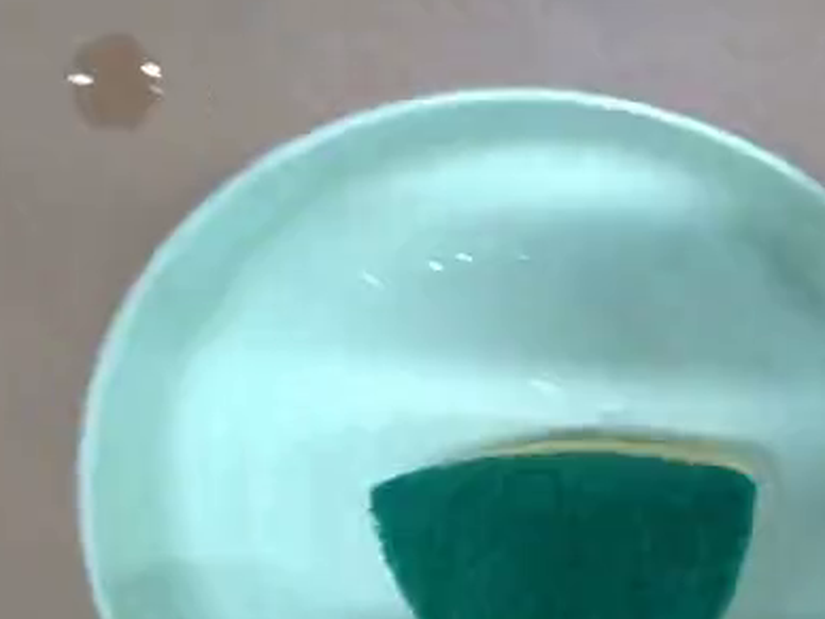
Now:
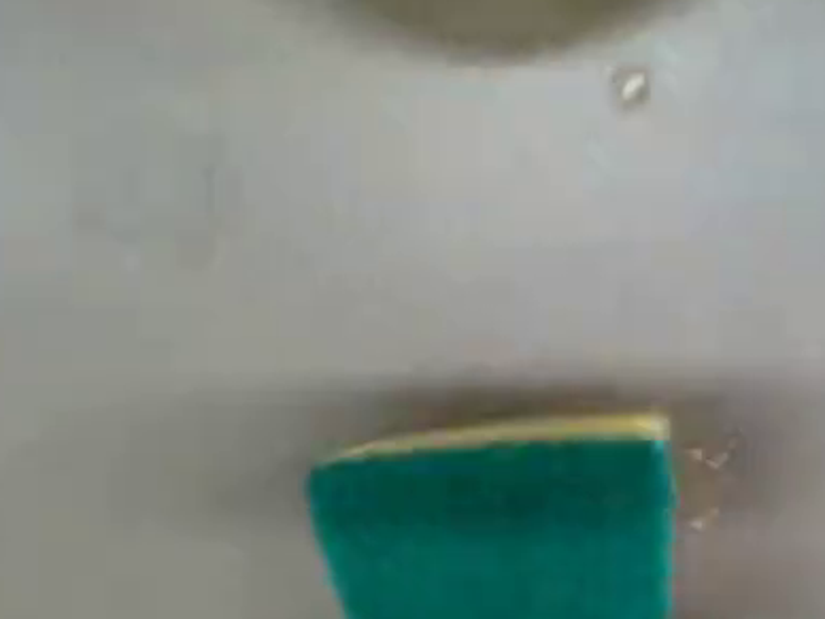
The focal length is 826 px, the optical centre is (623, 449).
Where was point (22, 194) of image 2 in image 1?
out of view
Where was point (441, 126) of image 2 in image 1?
out of view
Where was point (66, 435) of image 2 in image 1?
out of view
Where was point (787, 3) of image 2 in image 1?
out of view
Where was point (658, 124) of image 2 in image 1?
out of view
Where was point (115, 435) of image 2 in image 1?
out of view
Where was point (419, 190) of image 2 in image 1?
out of view
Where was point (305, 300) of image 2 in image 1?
out of view
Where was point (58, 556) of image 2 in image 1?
out of view
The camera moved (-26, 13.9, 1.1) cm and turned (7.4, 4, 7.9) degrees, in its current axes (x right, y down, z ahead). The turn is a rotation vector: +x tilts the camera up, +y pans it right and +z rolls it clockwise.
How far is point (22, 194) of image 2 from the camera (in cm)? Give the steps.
Match in image 1: out of view, so can't triangulate
Estimated depth ≈ 16.8 cm
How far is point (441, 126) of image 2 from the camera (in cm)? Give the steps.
Match in image 1: out of view, so can't triangulate
Estimated depth ≈ 16.6 cm
